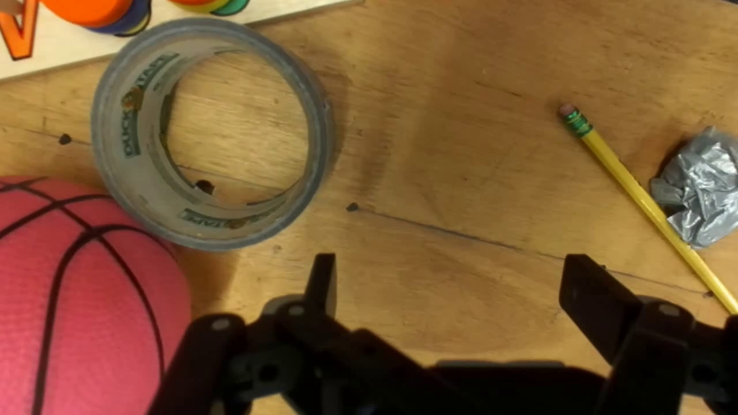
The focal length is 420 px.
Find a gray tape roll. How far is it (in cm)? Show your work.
Pixel: (118, 132)
Endpoints: (107, 68), (309, 201)
Size in the image = √((309 − 107)² + (201 − 68)²) = 242 px
Actual size ≈ 8.8 cm
Distance = focal length × actual size / size in the image = 420 × 8.8 / 242 = 15.3 cm
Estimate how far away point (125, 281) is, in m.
0.162
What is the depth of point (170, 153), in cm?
21.1
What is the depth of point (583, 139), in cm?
21.2
